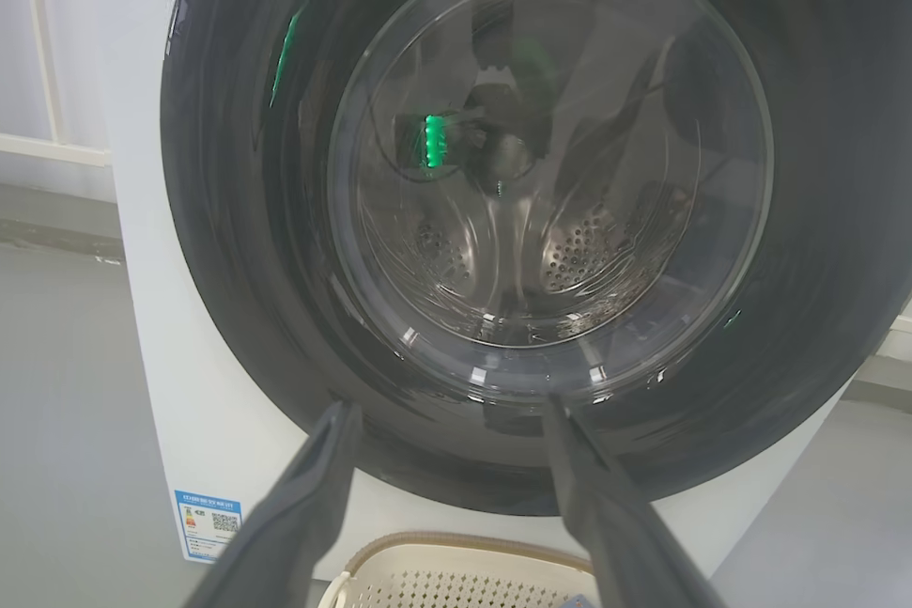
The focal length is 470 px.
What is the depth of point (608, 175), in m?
0.33
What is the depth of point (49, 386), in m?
0.69
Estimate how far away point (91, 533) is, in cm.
51.0
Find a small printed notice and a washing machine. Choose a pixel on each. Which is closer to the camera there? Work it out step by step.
Small printed notice: pixel (212, 515), depth ≈ 45.2 cm
Washing machine: pixel (484, 205), depth ≈ 34.4 cm
Comparison: 34.4 < 45.2
Closer: washing machine
